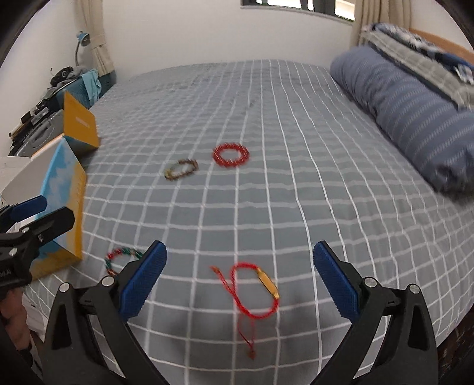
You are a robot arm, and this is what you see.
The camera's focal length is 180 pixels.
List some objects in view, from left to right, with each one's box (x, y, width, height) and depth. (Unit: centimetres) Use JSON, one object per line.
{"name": "green and red bracelet", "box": [105, 248, 38, 28], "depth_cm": 21.4}
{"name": "brown bead bracelet", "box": [164, 159, 34, 22], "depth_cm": 31.2}
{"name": "red string bracelet", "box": [212, 143, 38, 24], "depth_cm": 34.7}

